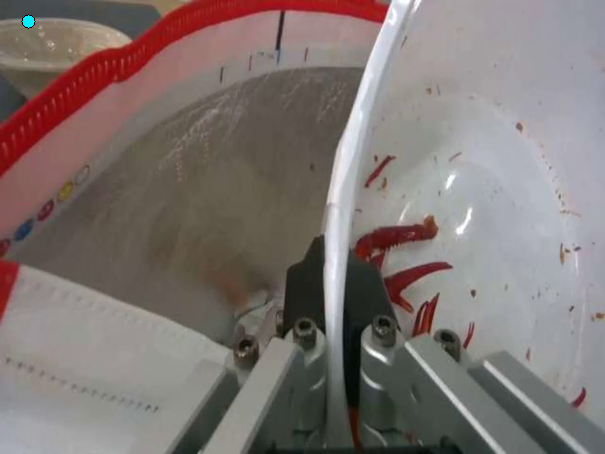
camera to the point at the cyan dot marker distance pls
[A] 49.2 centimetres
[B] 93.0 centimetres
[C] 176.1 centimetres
A
